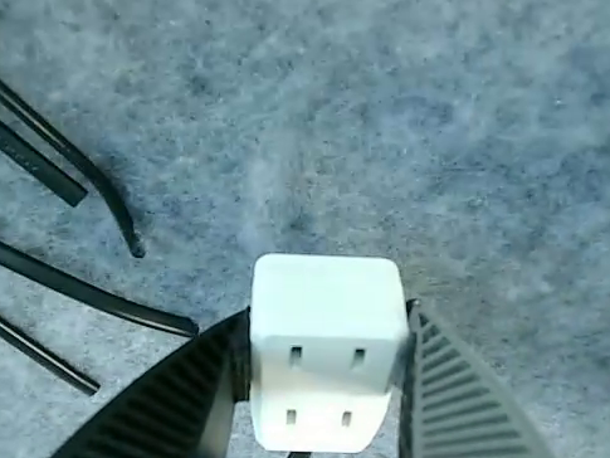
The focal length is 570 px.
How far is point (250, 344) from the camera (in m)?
0.124
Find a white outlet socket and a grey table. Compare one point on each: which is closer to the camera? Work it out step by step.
White outlet socket: at (326, 296), depth ≈ 12.4 cm
Grey table: at (486, 113), depth ≈ 14.9 cm
Compare the depths: 12.4 < 14.9
Closer to the camera: white outlet socket
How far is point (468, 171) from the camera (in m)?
0.158
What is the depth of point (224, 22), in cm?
13.3
